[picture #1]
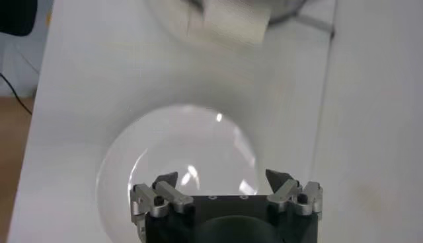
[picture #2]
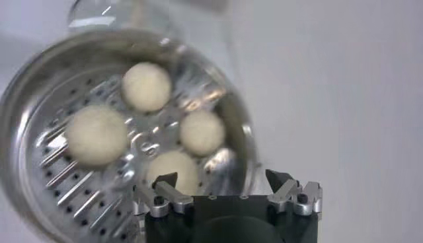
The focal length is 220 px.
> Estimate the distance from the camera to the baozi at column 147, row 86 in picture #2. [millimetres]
About 317 mm
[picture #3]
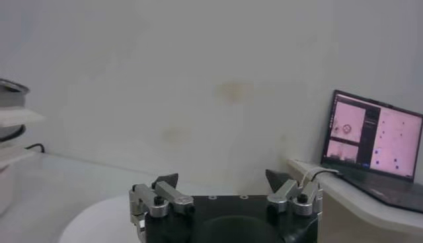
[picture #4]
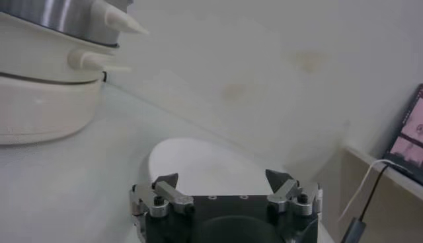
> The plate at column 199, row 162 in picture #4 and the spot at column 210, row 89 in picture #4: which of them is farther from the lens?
The spot at column 210, row 89 in picture #4
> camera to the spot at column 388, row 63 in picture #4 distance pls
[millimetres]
About 605 mm
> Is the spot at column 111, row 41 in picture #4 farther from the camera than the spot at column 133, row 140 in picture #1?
No
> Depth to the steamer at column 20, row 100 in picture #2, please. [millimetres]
About 221 mm
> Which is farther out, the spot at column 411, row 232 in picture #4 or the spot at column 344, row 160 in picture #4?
The spot at column 344, row 160 in picture #4
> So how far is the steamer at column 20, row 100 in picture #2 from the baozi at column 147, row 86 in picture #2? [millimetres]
About 142 mm
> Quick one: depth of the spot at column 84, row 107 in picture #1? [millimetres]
About 370 mm
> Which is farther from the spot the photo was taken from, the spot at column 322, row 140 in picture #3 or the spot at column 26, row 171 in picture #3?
The spot at column 322, row 140 in picture #3
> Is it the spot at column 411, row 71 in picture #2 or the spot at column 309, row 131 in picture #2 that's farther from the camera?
The spot at column 309, row 131 in picture #2
